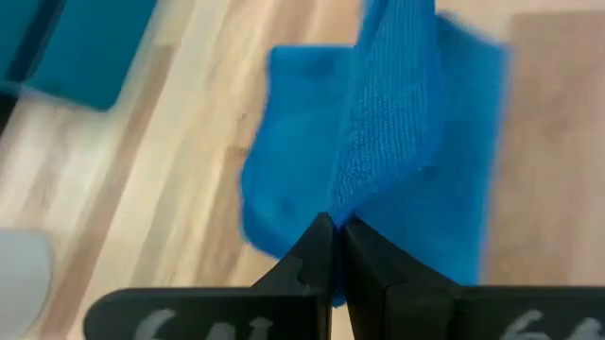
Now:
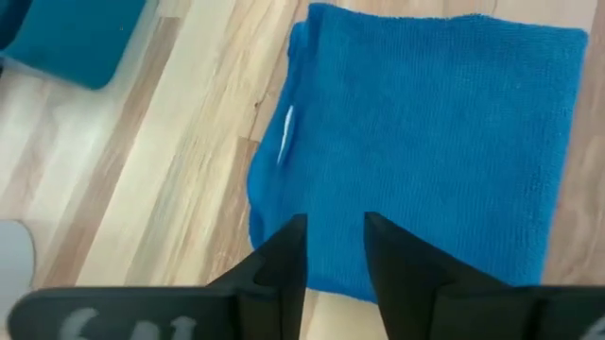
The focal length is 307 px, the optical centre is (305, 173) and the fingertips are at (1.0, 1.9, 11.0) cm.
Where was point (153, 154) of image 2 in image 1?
[153, 166]
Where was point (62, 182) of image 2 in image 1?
[74, 196]
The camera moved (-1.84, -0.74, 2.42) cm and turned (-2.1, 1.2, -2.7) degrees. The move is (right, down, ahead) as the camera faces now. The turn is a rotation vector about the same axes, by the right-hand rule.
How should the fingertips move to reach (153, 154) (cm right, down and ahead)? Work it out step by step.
In image 1: (153, 166)
Lens distortion: small
Without the rotation = (153, 166) rotated by (2.1, -1.2, 2.7) degrees = (145, 147)
Disparity in x = 145 − 153 = -8 px, too small to triangulate
Depth by eye ≈ 22.8 cm
Right of the camera = (x − centre x) × depth ÷ focal length = (153 − 305) × 22.8 ÷ 307 = -11.3 cm
Down from the camera = (y − centre y) × depth ÷ focal length = (154 − 173) × 22.8 ÷ 307 = -1.4 cm
From the fingertips = (right, down, depth) − fingertips = (-11.3, -1.4, 22.8) − (1.0, 1.9, 11.0) = (-12.3, -3.3, 11.8) cm
If I closed now, would that point be between the fingertips? no
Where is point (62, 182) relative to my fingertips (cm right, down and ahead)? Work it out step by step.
In image 1: (74, 196)
Lens distortion: small
Without the rotation = (74, 196) rotated by (2.1, -1.2, 2.7) degrees = (64, 174)
Disparity in y = 174 − 182 = -8 px, too small to triangulate
Depth by eye ≈ 25.5 cm
Right of the camera ≈ -20.4 cm
Down from the camera ≈ 0.8 cm
From the fingertips = (right, down, depth) − fingertips = (-20.4, 0.8, 25.5) − (1.0, 1.9, 11.0) = (-21.4, -1.1, 14.5) cm
If I closed now, would that point be between the fingertips? no
